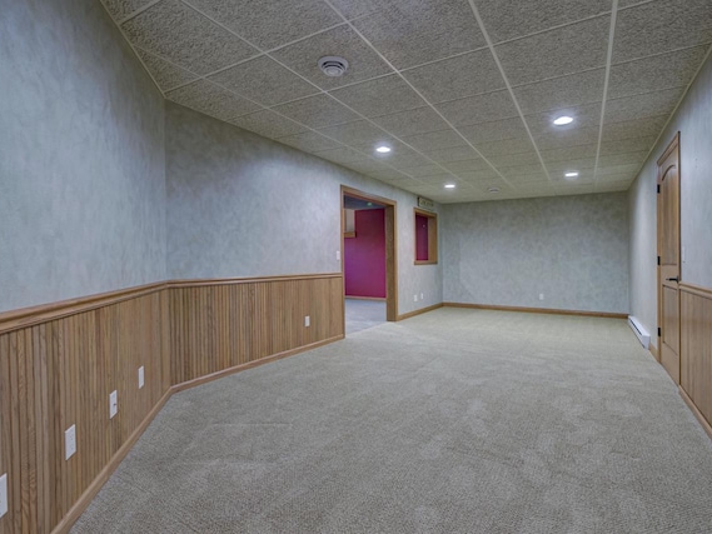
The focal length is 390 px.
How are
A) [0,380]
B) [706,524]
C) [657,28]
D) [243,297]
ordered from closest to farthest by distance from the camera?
[0,380] → [706,524] → [657,28] → [243,297]

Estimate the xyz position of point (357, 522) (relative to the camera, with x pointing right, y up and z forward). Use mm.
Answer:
(6, -1048, 1620)

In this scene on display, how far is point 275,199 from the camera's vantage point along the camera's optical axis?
4287 millimetres

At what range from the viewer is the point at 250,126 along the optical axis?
3790mm

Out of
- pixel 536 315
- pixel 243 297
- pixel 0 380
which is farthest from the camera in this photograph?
pixel 536 315

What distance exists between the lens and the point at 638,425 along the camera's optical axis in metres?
2.49

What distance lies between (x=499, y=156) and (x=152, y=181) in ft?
12.5

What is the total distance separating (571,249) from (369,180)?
14.3ft

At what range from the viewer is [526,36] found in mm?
2212

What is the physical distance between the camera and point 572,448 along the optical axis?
2.20m

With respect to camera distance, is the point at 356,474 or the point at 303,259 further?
the point at 303,259

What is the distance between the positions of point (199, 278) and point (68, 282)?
5.83ft

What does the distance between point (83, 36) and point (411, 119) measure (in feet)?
8.05

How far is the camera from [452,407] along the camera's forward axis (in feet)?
9.31

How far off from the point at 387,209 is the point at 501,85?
408 cm

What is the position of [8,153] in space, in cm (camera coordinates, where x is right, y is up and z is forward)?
(-117, 38, 134)

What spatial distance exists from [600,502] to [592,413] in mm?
1120

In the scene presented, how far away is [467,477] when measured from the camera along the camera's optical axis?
1930 millimetres

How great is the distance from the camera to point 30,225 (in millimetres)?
1461

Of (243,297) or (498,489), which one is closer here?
(498,489)

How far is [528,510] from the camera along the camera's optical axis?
1.67 m

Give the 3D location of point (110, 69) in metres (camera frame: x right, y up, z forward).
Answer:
(-1.31, 1.05, 2.12)

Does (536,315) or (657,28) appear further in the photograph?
(536,315)
